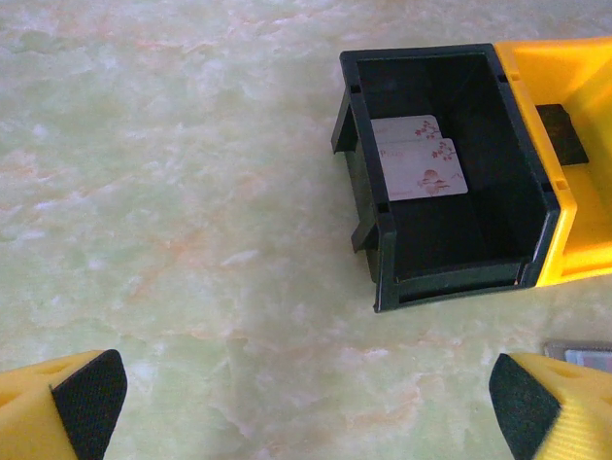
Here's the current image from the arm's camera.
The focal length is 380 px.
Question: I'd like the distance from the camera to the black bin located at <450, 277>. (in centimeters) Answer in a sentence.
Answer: I'd say 26.0 cm.

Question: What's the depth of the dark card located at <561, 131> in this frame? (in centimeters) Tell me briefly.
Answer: Maybe 35.0 cm.

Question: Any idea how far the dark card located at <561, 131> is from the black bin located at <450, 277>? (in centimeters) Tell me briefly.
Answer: Close to 20.6 cm.

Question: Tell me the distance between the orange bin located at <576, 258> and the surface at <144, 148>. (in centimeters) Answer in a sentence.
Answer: I'd say 34.6 cm.

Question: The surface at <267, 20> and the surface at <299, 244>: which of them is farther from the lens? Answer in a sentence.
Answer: That would be the surface at <267, 20>.

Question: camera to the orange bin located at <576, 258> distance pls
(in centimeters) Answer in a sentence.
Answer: The orange bin located at <576, 258> sits about 27.1 cm away.

